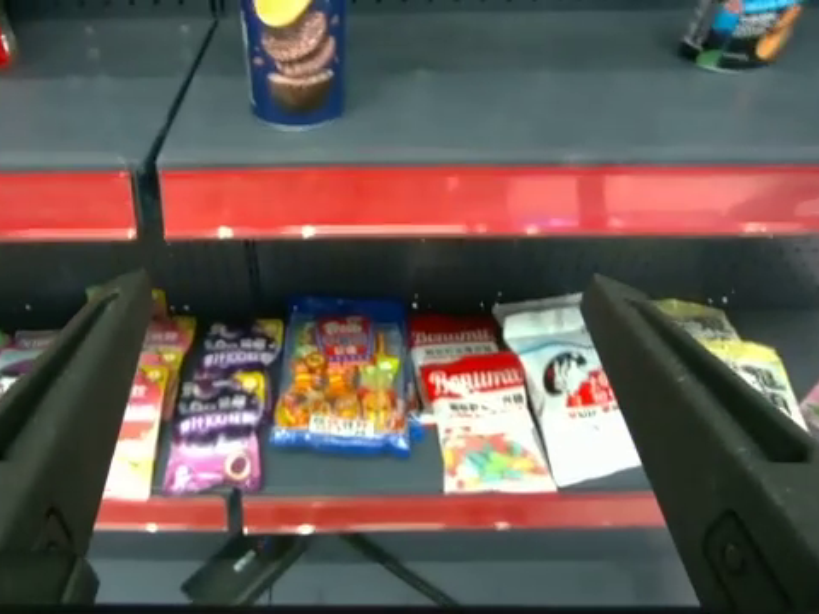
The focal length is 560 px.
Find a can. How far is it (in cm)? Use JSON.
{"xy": [292, 28], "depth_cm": 31.8}
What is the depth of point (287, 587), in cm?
94.1
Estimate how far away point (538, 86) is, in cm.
40.5
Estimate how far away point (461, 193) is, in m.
0.327
